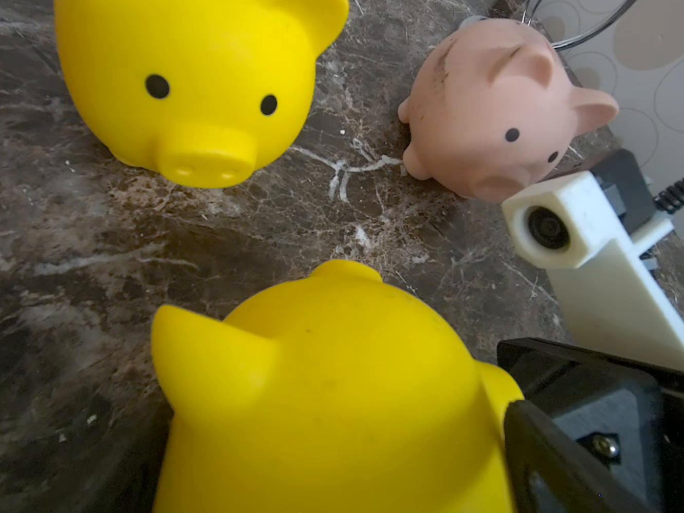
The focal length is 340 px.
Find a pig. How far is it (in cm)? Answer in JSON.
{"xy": [195, 24], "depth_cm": 10.6}
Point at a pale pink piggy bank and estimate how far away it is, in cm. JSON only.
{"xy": [496, 109], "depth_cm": 19.9}
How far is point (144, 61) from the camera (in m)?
0.107
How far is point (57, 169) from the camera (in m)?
0.155
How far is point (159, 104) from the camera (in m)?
0.114
